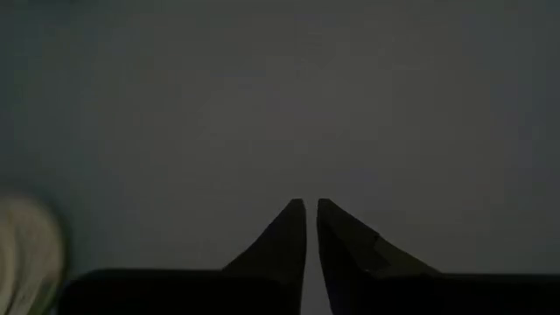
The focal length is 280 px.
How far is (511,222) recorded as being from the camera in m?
0.151

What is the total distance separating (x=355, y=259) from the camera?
0.200ft

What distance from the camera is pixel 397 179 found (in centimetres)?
16.0

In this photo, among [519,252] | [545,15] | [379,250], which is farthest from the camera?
[545,15]

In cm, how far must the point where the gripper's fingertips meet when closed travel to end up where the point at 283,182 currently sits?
5.6

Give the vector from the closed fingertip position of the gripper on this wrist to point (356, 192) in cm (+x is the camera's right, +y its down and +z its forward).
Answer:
(3.2, 0.0, 5.1)

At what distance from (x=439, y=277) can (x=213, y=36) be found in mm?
188

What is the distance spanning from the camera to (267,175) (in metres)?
0.166

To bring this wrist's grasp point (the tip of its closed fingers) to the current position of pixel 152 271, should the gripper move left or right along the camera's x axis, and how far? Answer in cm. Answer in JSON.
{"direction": "left", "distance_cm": 2.6}

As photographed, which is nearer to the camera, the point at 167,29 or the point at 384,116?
the point at 384,116

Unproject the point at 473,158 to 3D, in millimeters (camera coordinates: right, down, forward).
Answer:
(108, 0, 158)

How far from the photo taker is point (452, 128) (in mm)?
162

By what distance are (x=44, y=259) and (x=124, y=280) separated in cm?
17.8

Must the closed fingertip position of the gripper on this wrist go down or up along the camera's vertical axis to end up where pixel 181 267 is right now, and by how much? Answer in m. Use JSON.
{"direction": "down", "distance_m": 0.043}

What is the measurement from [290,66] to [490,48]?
0.392 ft

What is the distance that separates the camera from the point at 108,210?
17.0 centimetres

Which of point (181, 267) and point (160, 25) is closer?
point (181, 267)

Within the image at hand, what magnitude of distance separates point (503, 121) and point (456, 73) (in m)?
0.037

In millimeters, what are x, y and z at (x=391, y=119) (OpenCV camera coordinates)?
(64, -23, 166)

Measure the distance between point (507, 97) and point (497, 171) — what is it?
0.044 meters

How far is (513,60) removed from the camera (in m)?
0.166

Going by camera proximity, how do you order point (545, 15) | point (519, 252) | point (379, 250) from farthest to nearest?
1. point (545, 15)
2. point (519, 252)
3. point (379, 250)

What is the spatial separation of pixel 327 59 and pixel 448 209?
111 mm

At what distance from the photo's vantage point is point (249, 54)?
0.589ft

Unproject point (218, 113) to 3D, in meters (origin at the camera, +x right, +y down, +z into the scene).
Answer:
(-0.039, -0.028, 0.175)

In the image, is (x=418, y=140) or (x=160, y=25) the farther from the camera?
(x=160, y=25)

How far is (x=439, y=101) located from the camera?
0.542ft
